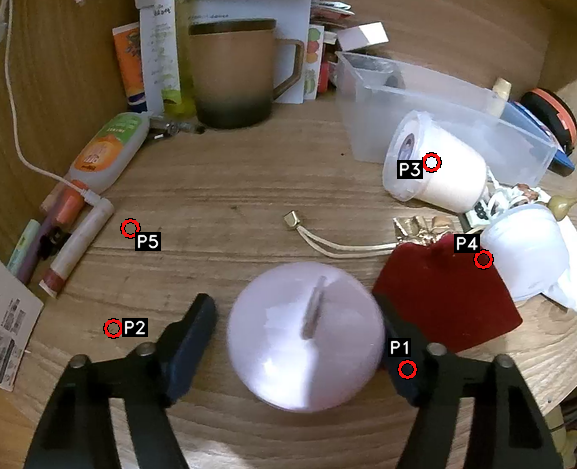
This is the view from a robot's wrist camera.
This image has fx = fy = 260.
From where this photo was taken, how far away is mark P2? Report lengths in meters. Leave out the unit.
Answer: 0.112
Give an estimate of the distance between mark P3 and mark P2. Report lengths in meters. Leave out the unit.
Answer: 0.213
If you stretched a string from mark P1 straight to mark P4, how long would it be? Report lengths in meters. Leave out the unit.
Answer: 0.081
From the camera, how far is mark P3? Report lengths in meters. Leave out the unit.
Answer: 0.141
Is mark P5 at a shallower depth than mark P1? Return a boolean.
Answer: false
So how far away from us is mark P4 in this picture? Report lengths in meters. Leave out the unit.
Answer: 0.106
